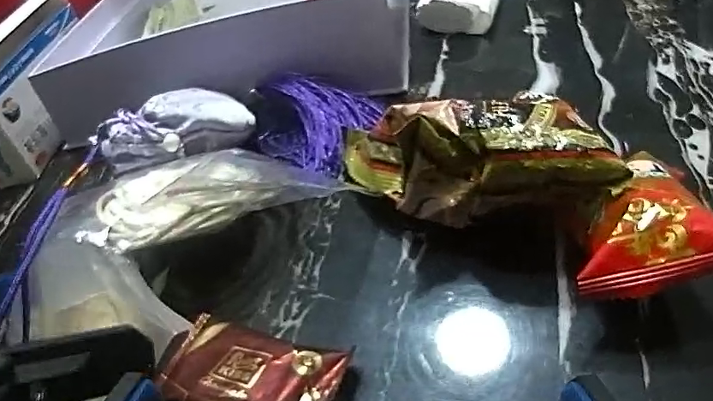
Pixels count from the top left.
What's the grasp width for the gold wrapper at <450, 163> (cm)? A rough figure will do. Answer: That'd be about 3 centimetres.
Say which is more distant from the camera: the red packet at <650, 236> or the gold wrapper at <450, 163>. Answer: I'd go with the gold wrapper.
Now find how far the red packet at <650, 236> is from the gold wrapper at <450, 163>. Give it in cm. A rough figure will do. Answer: About 7 centimetres apart.
